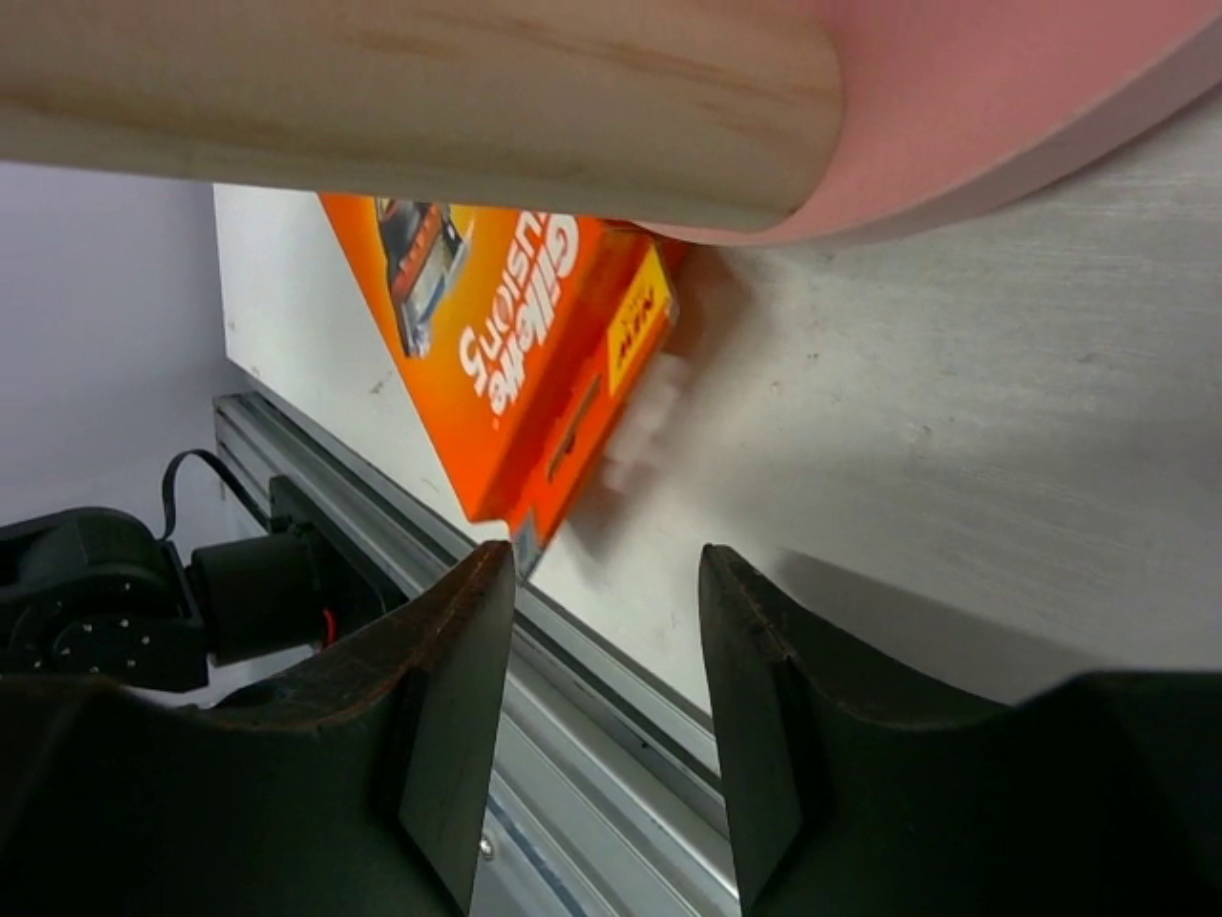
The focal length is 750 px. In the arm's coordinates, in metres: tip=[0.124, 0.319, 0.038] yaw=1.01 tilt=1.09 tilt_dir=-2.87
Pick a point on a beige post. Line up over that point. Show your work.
Beige post: at (690, 113)
Spot straight below the gripper: (708, 523)
Gap right in the image: about 0.049 m (measured parallel to the ground, though from here the point appears left of the landing spot)
Gap up in the image: about 0.070 m
Image right, in the arm's axes = (cos(yaw), sin(yaw)) = (cos(1.01), sin(1.01)) = (0.532, 0.847)
Image up, in the arm's axes = (-sin(yaw), cos(yaw)) = (-0.847, 0.532)
Move = gap right * image right + gap up * image up = 0.049 * (0.532, 0.847) + 0.070 * (-0.847, 0.532) = (-0.033, 0.079) m
Goal = tip + move = (0.124, 0.319) + (-0.033, 0.079) = (0.091, 0.398) m
Length of the move = sqrt((-0.033)^2 + 0.079^2) = 0.086 m
Already lined up (within 0.02 m)? 0.086 >= 0.02, so no
